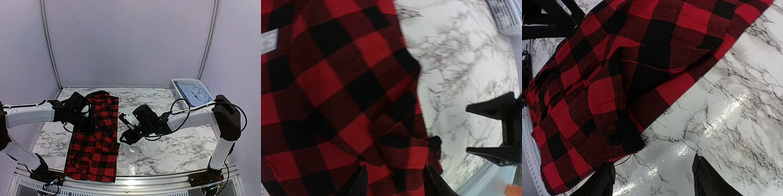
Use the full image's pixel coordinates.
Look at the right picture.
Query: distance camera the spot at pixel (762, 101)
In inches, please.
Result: It's roughly 4.8 inches from the lens.
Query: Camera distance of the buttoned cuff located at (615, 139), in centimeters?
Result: That's 14.3 centimeters.
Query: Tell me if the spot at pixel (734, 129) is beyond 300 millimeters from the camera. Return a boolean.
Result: False
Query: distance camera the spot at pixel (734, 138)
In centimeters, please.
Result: Roughly 12.4 centimeters from the viewpoint.
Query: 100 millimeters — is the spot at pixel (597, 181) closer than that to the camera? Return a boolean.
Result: True
